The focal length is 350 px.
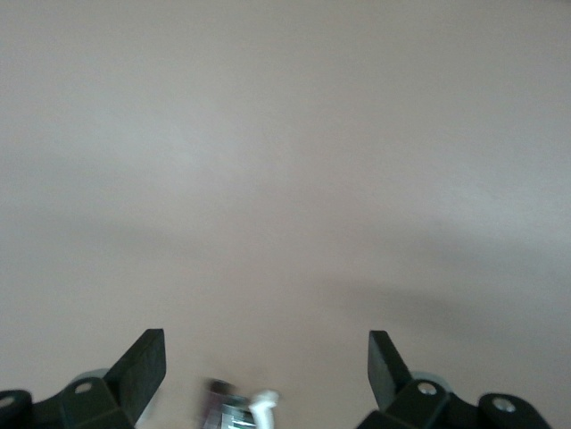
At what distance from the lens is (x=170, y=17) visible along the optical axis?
1.407 feet

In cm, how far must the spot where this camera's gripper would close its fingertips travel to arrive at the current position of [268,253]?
28.4

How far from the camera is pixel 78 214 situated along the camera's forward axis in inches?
18.03

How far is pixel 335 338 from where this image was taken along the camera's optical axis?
1.480 feet

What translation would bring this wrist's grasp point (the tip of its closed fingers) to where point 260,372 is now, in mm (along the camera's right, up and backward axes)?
(-28, -143, -297)

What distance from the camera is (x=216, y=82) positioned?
432 millimetres

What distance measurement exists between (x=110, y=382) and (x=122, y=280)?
1.270 feet

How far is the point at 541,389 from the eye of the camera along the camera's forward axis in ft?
1.447

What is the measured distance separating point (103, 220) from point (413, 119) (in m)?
0.420

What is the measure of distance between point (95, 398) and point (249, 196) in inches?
13.88

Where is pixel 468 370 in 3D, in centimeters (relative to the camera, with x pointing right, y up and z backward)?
(23.4, -19.7, -44.4)

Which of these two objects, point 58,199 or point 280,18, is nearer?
point 280,18

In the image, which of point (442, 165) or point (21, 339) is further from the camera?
point (21, 339)

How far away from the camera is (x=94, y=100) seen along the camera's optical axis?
1.456 ft

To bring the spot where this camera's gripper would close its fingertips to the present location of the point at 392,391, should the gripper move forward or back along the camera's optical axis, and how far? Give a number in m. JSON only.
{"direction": "back", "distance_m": 0.047}

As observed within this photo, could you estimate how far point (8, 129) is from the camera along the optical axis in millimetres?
454

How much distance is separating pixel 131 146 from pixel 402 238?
1.204ft

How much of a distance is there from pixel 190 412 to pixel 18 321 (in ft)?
0.888

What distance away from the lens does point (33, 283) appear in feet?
1.543

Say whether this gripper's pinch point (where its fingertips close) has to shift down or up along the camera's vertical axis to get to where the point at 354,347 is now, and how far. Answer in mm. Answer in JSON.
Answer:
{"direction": "down", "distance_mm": 106}

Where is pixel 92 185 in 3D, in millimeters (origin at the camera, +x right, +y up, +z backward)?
(-259, 43, -454)

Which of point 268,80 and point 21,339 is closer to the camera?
point 268,80

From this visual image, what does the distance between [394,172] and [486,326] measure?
23.0 centimetres

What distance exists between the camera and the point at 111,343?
0.471 metres

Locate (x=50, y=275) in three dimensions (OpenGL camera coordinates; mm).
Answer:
(-325, -78, -468)
